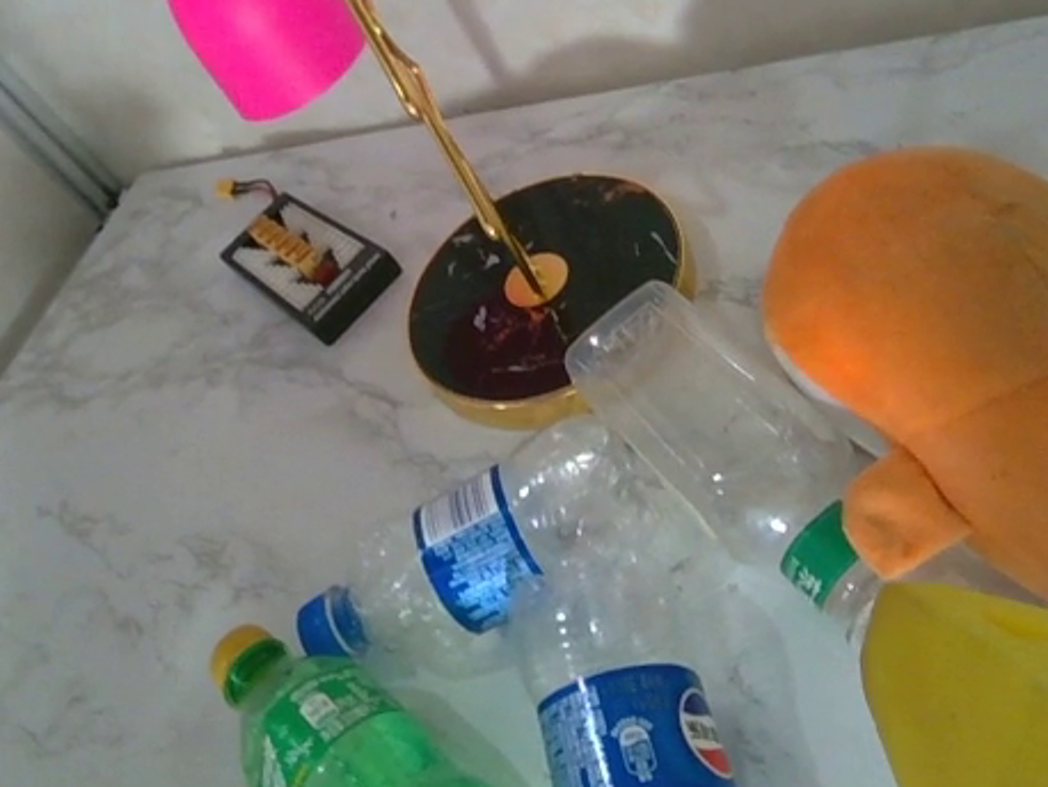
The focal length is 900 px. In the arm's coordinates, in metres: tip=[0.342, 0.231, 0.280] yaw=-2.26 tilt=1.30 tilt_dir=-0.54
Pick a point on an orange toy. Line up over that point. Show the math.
Orange toy: at (966, 342)
Spot straight below the gripper: below the picture
Offset right in the picture ≈ 0.096 m
Offset up in the picture ≈ 0.148 m
Picture right, in the arm's axes = (cos(yaw), sin(yaw)) = (cos(-2.26), sin(-2.26)) = (-0.636, -0.772)
Picture up, in the arm's axes = (-sin(yaw), cos(yaw)) = (0.772, -0.636)
Move = offset right · picture right + offset up · picture up = 0.096 · (-0.636, -0.772) + 0.148 · (0.772, -0.636) = (0.053, -0.168) m
Goal = tip + move = (0.342, 0.231) + (0.053, -0.168) = (0.395, 0.063) m
Length of the move = √(0.053² + (-0.168)²) = 0.176 m
Lined up before the move (within 0.02 m)? 0.176 ≥ 0.02, so no
